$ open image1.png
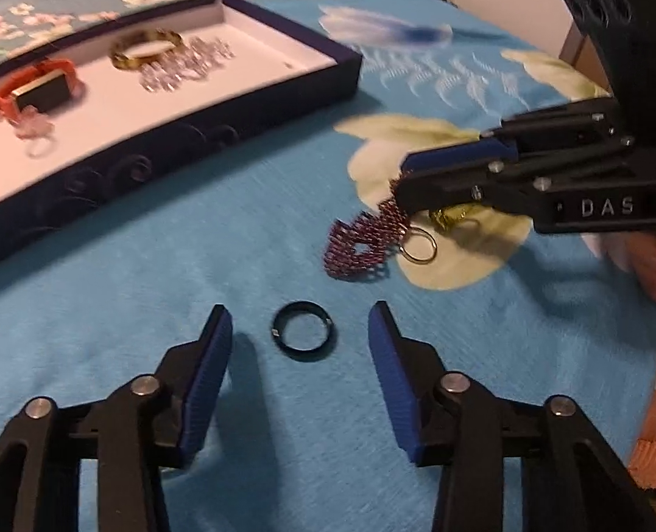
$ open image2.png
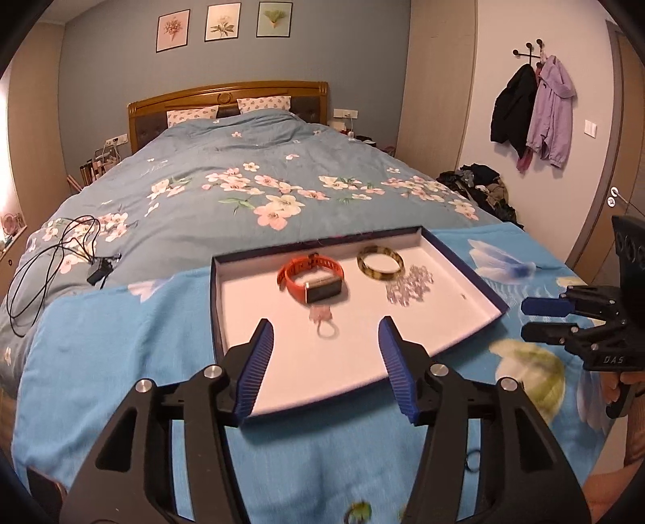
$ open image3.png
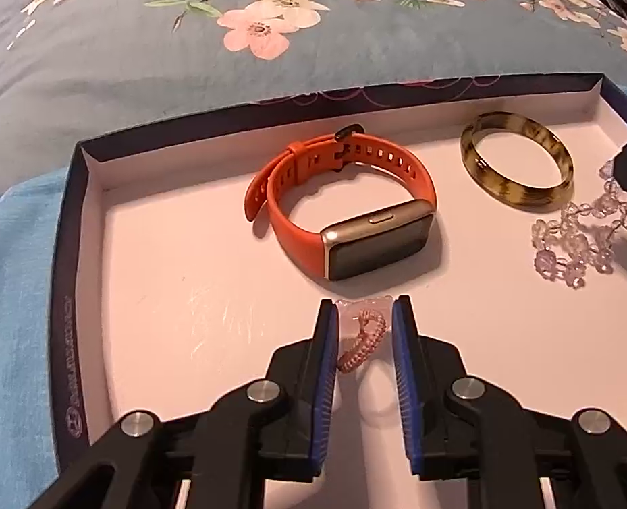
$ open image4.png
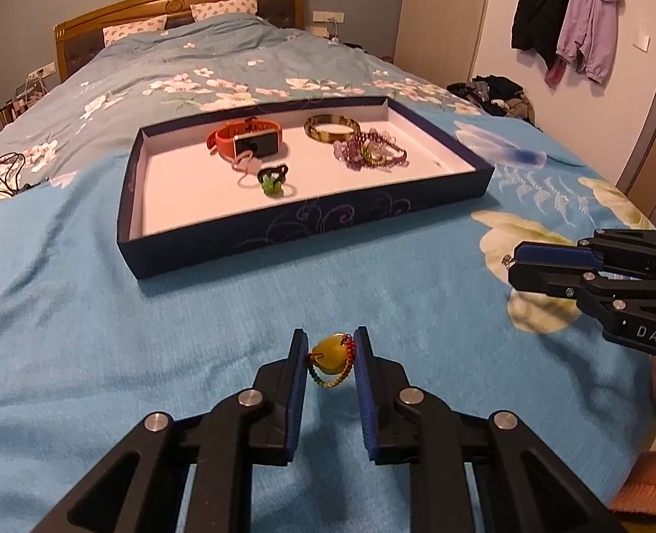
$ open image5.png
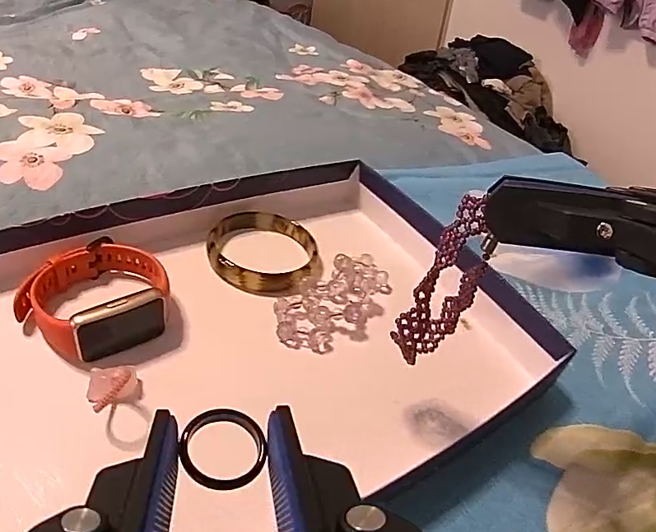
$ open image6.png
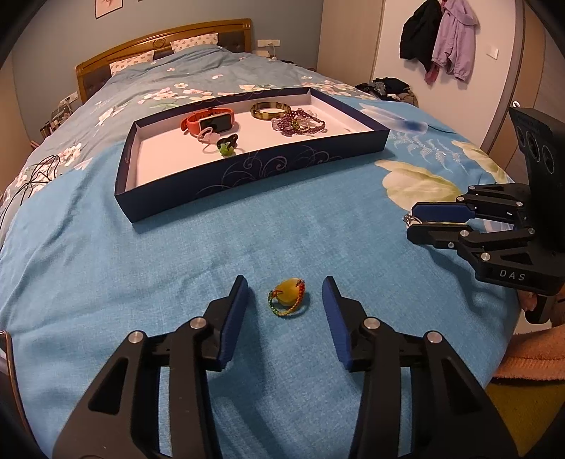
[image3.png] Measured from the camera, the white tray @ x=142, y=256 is 159 mm away.
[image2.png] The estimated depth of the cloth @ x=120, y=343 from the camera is 180 mm.
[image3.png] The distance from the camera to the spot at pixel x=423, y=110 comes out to 188 mm.
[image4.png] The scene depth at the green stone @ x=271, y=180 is 232 mm.
